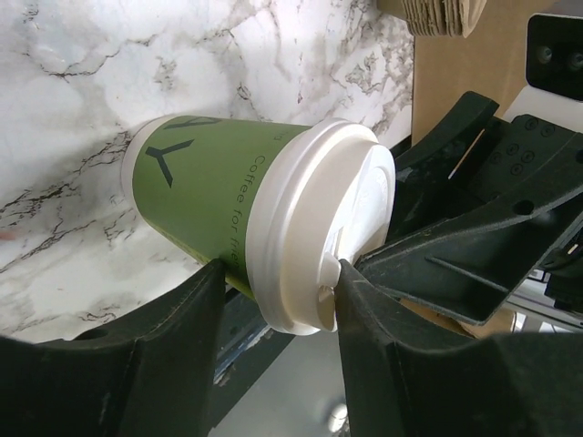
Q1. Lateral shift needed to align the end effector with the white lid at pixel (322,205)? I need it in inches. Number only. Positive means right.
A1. +0.6

